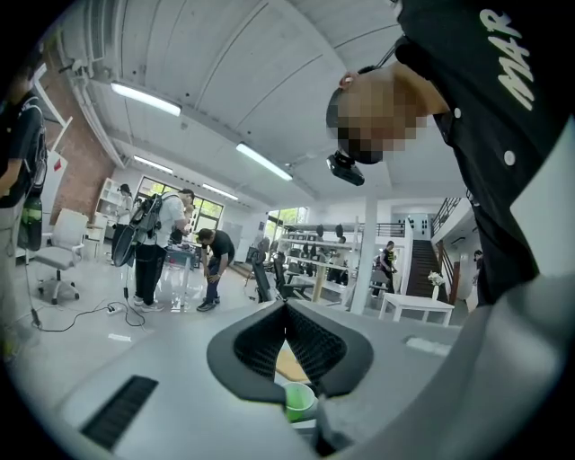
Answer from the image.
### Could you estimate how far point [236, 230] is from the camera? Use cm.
607.9 cm

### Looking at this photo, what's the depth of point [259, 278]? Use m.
1.242 m

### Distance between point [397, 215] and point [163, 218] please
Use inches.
436.2 in

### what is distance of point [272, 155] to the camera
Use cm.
262.3 cm

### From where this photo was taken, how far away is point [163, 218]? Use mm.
1179 mm

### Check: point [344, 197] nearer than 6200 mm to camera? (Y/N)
Y

